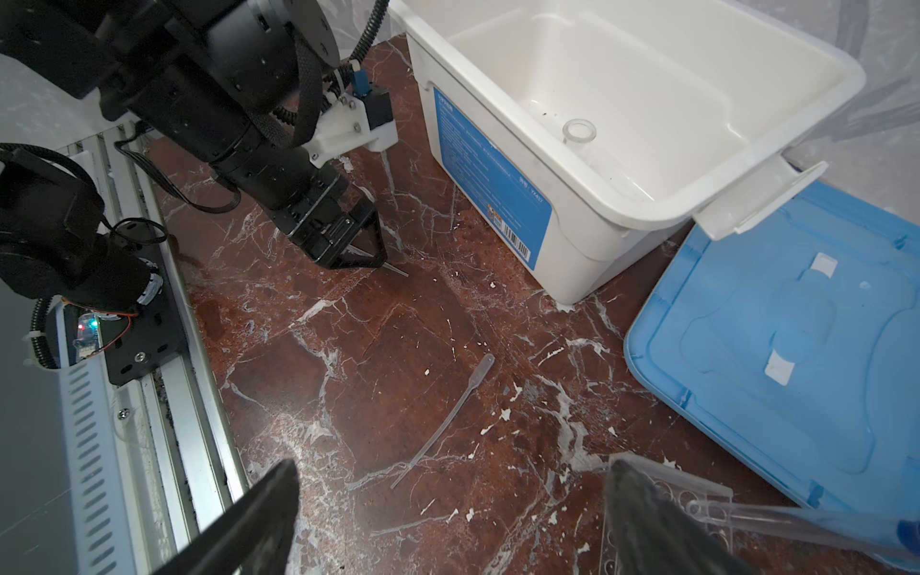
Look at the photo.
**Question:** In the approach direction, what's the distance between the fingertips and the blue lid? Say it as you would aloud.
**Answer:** twenty centimetres

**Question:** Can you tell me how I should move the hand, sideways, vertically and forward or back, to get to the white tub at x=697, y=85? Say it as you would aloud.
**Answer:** right twenty-four centimetres, up eleven centimetres, forward thirty centimetres

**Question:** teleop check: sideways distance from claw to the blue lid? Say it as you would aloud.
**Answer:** right thirty-two centimetres

